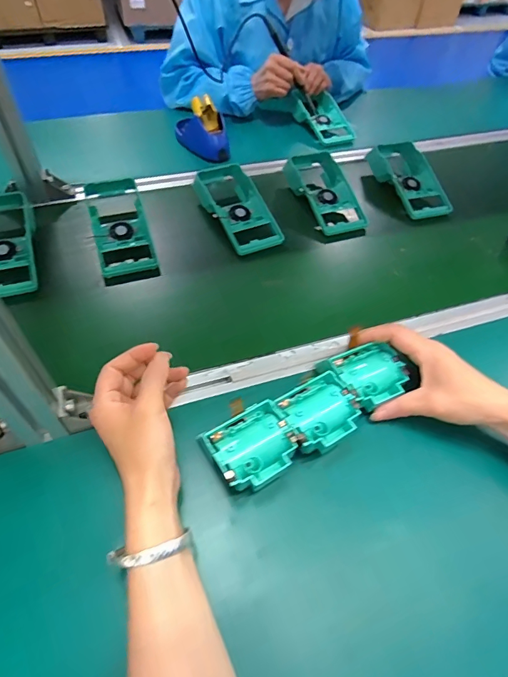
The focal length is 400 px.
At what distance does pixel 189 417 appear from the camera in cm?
44.4

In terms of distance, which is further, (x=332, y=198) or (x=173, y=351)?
(x=332, y=198)

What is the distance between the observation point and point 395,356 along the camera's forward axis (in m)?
0.435

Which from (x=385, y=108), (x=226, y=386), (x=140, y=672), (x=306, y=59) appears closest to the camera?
(x=140, y=672)

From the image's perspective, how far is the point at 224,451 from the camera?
0.359m

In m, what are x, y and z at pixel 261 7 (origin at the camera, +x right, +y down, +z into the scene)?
(0.015, -0.705, 0.857)

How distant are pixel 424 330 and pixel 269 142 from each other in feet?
2.041

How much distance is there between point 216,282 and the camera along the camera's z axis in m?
0.596

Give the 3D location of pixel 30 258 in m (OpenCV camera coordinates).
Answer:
(-0.301, -0.109, 0.543)

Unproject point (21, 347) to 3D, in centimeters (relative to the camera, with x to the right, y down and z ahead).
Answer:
(-18.9, 0.7, 32.8)

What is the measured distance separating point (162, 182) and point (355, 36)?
763 mm

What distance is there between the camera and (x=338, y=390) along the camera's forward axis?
405 millimetres

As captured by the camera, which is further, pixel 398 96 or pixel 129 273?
pixel 398 96

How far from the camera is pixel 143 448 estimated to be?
32.2 cm

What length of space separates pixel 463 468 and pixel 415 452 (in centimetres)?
4.7

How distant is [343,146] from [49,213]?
60.2cm

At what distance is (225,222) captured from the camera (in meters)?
0.620

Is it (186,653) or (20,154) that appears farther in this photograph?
(20,154)

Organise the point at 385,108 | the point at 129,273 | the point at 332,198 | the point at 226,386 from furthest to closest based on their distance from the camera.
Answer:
the point at 385,108 > the point at 332,198 > the point at 129,273 > the point at 226,386

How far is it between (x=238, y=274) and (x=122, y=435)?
32.9 centimetres

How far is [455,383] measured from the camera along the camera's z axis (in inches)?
15.14

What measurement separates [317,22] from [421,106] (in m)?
0.498

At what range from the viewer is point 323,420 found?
15.10 inches
